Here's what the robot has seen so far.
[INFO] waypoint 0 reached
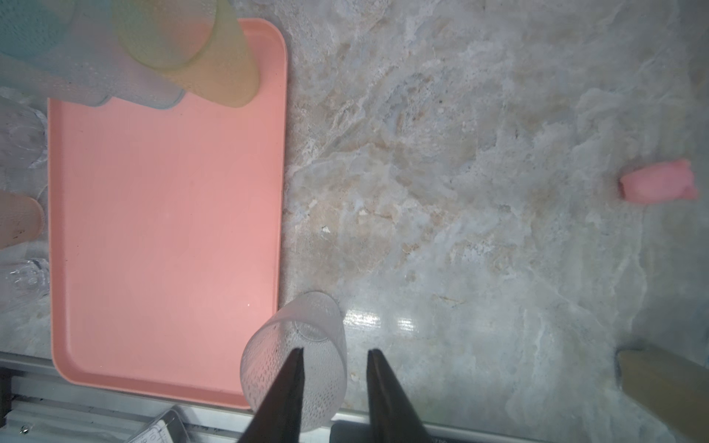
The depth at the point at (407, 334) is 26.3 cm.
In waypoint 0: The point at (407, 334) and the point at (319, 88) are 26.0 cm apart.
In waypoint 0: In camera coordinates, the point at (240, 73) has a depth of 21.3 cm.
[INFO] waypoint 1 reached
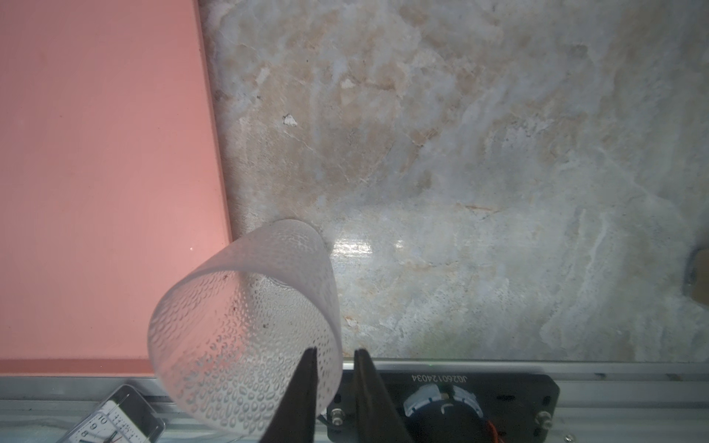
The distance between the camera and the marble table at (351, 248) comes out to 18.9 cm.
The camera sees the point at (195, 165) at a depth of 17.1 cm.
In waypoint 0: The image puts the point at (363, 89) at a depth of 25.5 cm.
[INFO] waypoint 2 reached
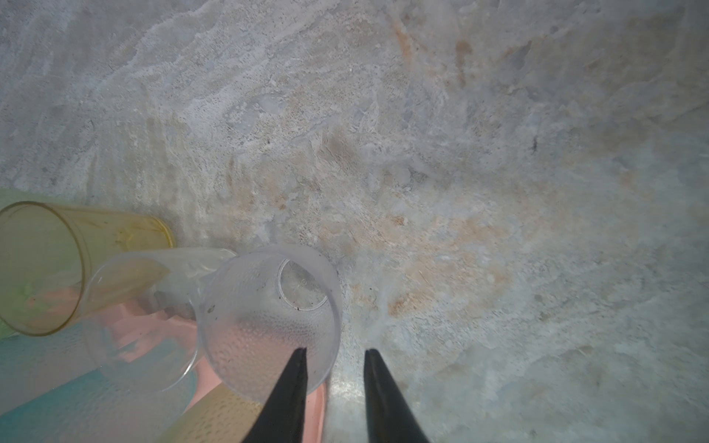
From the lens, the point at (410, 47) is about 18.5 cm away.
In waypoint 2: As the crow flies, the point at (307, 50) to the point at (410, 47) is 7.8 cm.
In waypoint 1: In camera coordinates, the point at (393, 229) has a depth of 18.4 cm.
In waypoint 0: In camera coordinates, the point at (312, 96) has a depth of 26.0 cm.
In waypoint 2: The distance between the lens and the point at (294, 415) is 6.8 cm.
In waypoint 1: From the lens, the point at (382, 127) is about 16.5 cm away.
